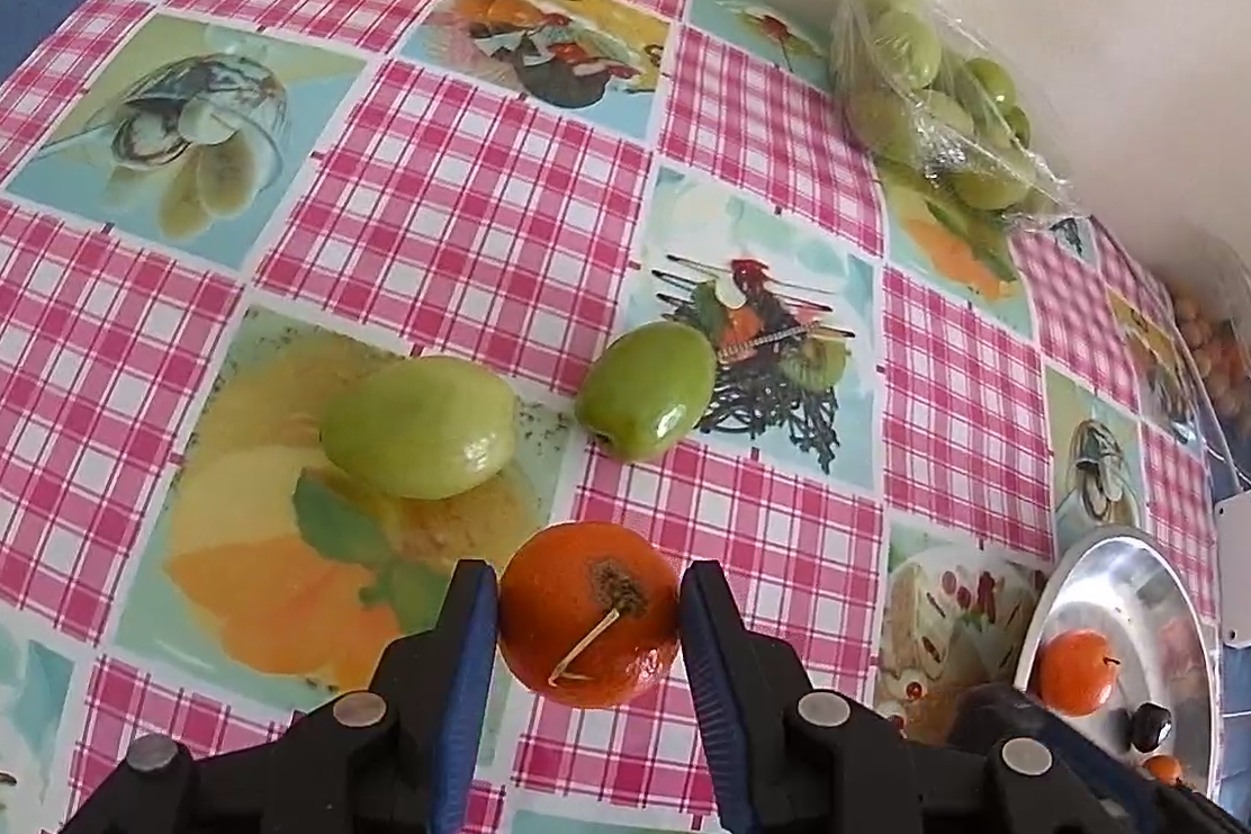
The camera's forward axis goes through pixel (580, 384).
Input: Determine the vector, in centimeters, from the camera's origin to the tangerine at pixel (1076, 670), with components along x forward, y left, z up.
Output: (22.6, -21.3, -11.4)
